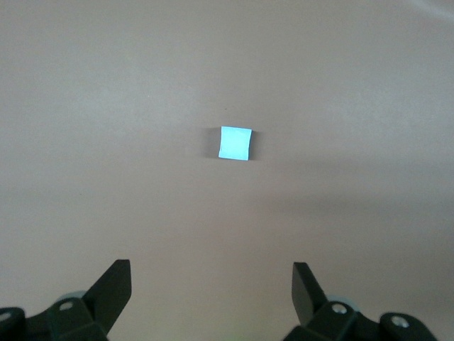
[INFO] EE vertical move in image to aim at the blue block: Up
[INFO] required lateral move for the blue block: Right
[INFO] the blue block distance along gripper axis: 0.407 meters
